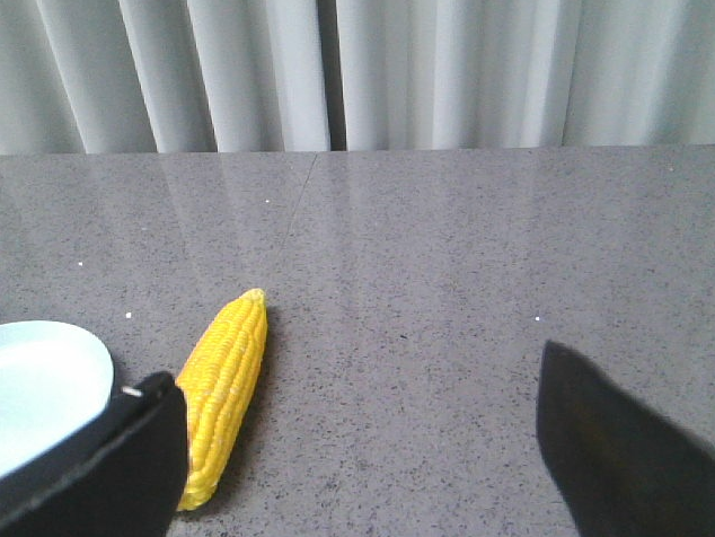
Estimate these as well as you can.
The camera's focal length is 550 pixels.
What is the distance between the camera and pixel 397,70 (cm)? 69.2 cm.
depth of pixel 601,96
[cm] 68.4 cm.
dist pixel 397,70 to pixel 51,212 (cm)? 44.1 cm.
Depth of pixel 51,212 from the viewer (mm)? 629 mm.
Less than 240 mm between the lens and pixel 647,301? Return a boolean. False
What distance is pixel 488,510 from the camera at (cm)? 31.2 cm.
